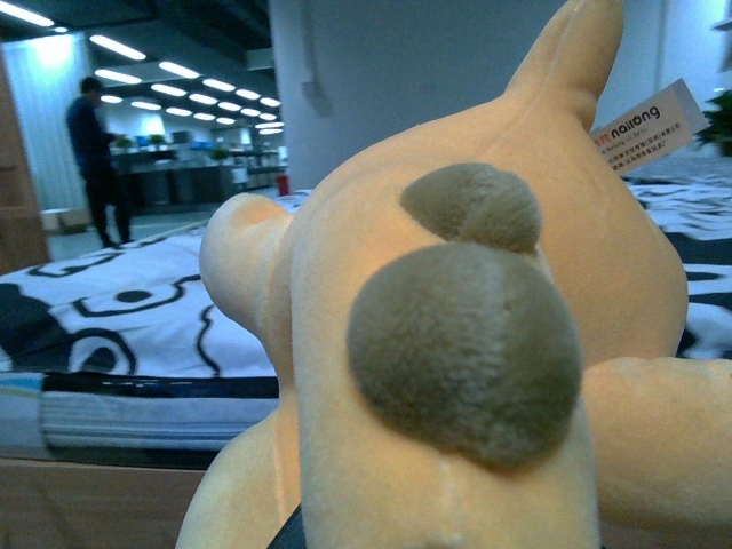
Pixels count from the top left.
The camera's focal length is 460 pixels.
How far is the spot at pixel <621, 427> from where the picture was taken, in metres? ~0.097 metres.
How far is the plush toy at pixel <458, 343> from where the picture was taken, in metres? ~0.057 metres.
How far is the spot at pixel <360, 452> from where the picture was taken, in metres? ~0.062 metres.
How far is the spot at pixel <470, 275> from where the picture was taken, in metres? ~0.061 metres.
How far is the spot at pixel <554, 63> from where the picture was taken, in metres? ~0.144 metres.
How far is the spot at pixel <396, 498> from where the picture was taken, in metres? ~0.057 metres.
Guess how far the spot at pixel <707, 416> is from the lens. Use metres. ~0.093 metres.
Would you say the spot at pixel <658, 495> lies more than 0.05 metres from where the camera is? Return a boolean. True
